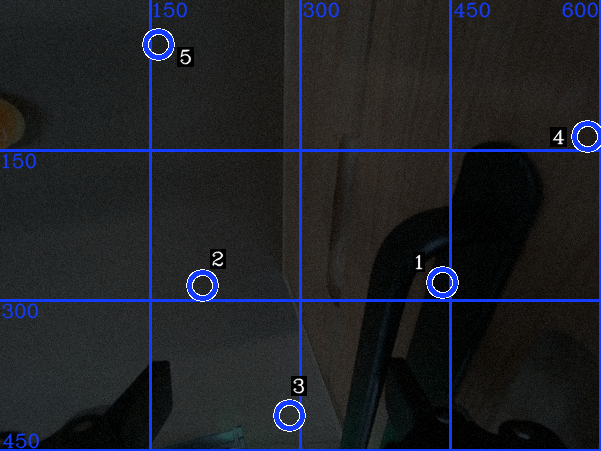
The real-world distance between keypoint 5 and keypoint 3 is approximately 23.2 inches.
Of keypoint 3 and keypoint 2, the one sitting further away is keypoint 3.
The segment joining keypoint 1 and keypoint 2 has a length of 13.2 inches.
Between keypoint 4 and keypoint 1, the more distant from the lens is keypoint 1.
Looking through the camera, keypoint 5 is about 11.3 inches away.
